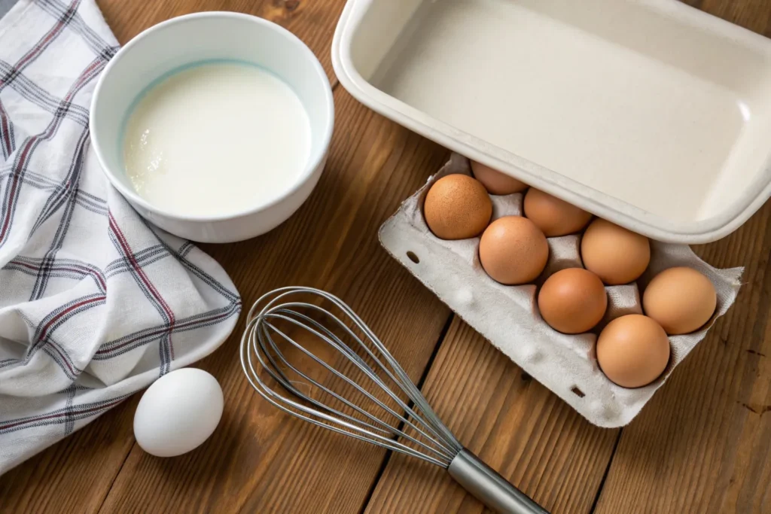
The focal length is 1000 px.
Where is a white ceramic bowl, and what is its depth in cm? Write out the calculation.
Pixel: (194, 50)
Opposite edges: (97, 84), (330, 137)
Size in the image = √((330 − 97)² + (137 − 84)²) = 239 px
Actual size ≈ 15.1 cm
Distance from the camera = focal length × actual size / size in the image = 1000 × 15.1 / 239 = 63.2 cm
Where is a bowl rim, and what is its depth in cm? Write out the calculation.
Pixel: (257, 207)
Opposite edges: (91, 140), (331, 98)
Size in the image = √((331 − 91)² + (140 − 98)²) = 244 px
Actual size ≈ 14.7 cm
Distance from the camera = focal length × actual size / size in the image = 1000 × 14.7 / 244 = 60.2 cm
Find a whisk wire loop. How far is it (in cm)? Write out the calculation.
Pixel: (373, 371)
Opposite edges: (250, 312), (455, 455)
Size in the image = √((455 − 250)² + (455 − 312)²) = 250 px
Actual size ≈ 15.6 cm
Distance from the camera = focal length × actual size / size in the image = 1000 × 15.6 / 250 = 62.4 cm
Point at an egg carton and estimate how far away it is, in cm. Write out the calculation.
Pixel: (521, 305)
Opposite edges: (379, 234), (675, 363)
Size in the image = √((675 − 379)² + (363 − 234)²) = 323 px
Actual size ≈ 20.3 cm
Distance from the camera = focal length × actual size / size in the image = 1000 × 20.3 / 323 = 62.8 cm
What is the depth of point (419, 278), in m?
0.639
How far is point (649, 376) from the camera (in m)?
0.600
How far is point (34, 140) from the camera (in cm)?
64.6
